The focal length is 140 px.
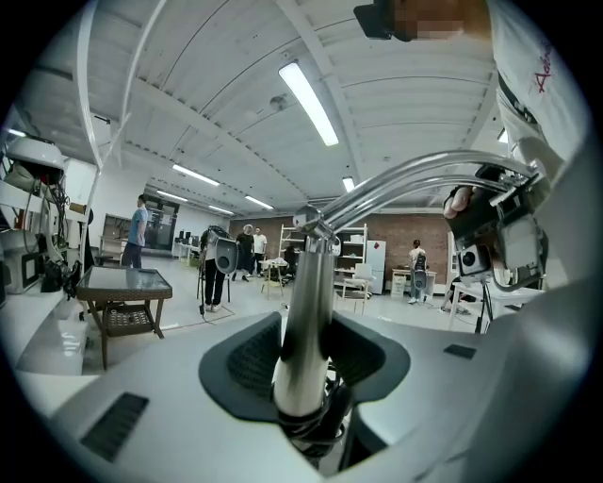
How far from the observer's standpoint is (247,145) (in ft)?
7.752

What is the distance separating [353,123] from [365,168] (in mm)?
1249

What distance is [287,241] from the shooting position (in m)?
5.068

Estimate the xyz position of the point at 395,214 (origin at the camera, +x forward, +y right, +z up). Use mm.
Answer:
(4098, 3103, 792)

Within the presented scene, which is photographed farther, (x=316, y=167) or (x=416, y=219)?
(x=416, y=219)

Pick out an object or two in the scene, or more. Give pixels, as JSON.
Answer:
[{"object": "elbow joint", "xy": [316, 224]}, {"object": "dark side table", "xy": [122, 284]}]

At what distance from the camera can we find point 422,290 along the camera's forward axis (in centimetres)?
269.8

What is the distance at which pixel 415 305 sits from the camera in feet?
8.306

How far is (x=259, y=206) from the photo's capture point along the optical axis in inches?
201.88

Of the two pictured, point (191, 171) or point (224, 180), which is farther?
point (224, 180)

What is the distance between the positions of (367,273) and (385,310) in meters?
1.304

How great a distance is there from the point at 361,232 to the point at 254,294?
3.526 m

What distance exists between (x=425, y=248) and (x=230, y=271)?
5081 millimetres

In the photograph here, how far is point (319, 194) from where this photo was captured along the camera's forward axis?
4.477 metres

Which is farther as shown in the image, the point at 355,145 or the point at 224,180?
the point at 224,180

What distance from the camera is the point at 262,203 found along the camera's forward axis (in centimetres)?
463.2

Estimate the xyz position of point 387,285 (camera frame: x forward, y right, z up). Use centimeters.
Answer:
(378.2, 264.4, -140.8)

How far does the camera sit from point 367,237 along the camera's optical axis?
14.387ft
